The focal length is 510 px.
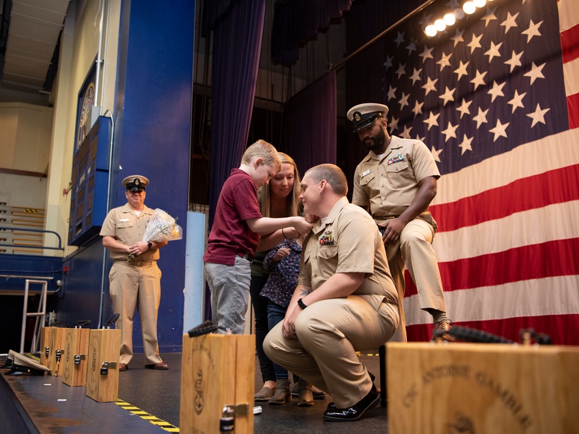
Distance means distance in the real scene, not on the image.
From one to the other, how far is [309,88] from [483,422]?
24.5ft

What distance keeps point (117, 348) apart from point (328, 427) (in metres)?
0.99

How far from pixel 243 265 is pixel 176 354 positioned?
3.06 m

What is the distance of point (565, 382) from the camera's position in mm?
660

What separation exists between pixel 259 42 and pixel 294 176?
139 inches

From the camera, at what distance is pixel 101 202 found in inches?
212

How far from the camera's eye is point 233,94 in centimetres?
609

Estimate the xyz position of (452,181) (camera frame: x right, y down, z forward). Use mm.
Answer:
(1749, -377, 5509)

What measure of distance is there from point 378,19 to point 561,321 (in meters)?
4.60

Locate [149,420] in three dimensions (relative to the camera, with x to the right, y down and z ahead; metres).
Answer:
(-0.49, 0.71, 1.78)

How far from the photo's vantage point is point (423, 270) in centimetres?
222

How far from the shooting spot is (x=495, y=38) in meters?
5.13

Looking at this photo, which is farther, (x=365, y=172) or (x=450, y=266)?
(x=450, y=266)

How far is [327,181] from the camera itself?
2.04 metres

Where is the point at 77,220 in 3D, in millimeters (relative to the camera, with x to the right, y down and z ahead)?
(-2609, 40, 6268)

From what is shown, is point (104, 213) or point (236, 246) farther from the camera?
point (104, 213)

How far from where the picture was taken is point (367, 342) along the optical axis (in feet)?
6.03

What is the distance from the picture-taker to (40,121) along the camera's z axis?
1202 centimetres

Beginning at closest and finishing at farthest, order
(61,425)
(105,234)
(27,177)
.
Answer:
(61,425), (105,234), (27,177)

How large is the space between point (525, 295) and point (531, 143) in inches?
53.5

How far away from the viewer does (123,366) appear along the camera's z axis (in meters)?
3.66

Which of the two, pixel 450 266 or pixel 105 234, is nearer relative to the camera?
pixel 105 234

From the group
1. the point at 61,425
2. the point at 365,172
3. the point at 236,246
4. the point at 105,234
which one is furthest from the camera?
the point at 105,234
